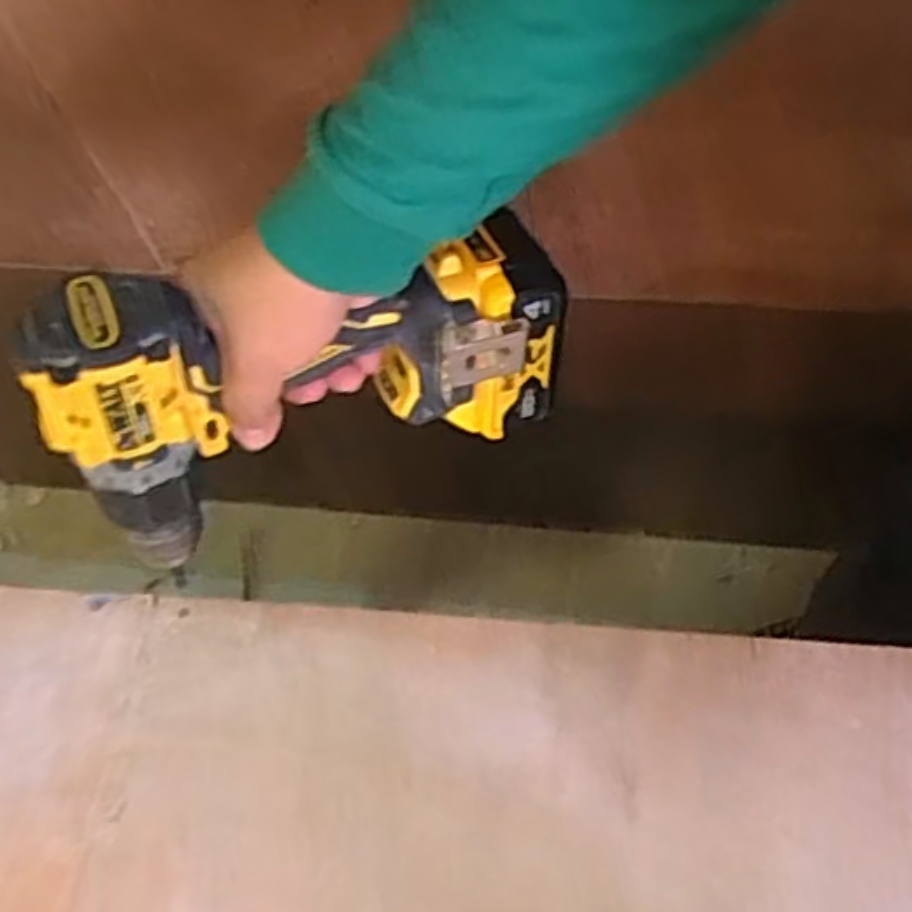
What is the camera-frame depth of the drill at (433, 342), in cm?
51.0
